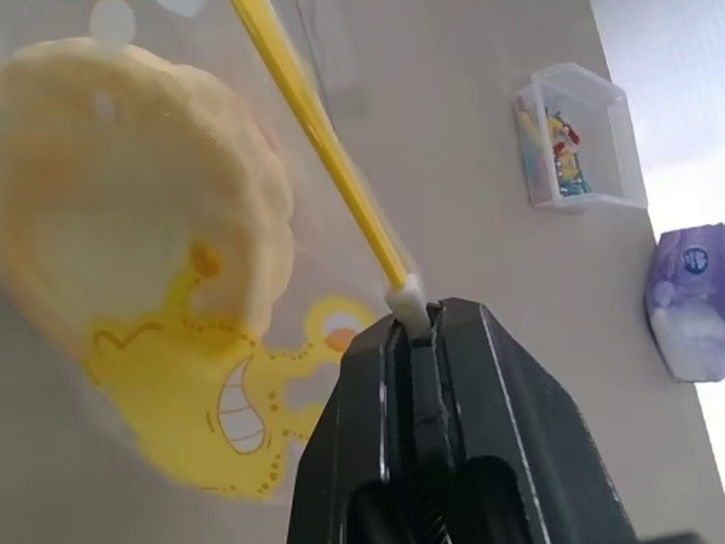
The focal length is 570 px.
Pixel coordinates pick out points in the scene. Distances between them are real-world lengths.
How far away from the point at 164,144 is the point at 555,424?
10.2cm

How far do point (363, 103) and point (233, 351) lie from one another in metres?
0.201

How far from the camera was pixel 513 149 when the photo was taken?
1.376 ft

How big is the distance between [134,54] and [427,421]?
0.344 feet

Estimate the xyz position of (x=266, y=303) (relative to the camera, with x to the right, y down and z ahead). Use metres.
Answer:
(-0.023, 0.007, 0.135)

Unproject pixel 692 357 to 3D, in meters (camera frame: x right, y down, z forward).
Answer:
(0.310, 0.080, 0.517)

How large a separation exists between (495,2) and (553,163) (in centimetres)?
14.4

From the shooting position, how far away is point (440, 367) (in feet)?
0.241

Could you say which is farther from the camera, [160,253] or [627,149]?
[627,149]

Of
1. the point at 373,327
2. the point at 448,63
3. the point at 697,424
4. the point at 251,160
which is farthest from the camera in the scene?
the point at 697,424

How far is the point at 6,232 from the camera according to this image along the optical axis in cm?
16.2

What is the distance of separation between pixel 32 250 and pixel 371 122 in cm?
19.4

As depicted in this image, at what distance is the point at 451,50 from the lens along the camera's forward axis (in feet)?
1.266

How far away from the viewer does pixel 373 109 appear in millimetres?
313

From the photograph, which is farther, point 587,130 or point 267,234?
point 587,130

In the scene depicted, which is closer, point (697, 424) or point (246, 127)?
point (246, 127)

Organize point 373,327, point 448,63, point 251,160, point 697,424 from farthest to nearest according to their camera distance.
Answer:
point 697,424, point 448,63, point 251,160, point 373,327

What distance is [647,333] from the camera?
1.717 ft

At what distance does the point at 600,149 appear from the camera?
478mm

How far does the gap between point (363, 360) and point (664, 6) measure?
2.930 feet

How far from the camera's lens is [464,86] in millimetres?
389

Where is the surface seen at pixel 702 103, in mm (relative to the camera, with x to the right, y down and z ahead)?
(454, -225, 739)

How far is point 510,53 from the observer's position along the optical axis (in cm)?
44.8
